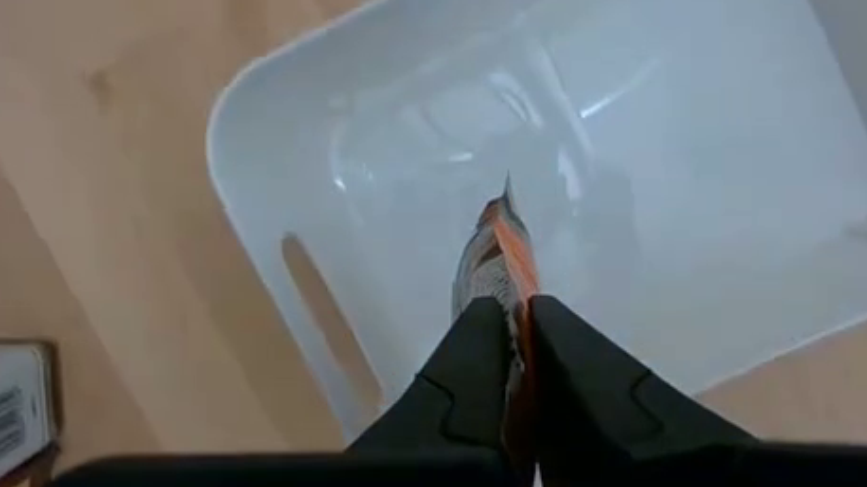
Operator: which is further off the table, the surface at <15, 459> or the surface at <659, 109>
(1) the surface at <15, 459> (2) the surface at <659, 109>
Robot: 1
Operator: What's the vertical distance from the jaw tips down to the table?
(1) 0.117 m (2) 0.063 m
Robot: 1
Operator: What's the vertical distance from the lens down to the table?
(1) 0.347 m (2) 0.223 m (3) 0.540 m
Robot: 2
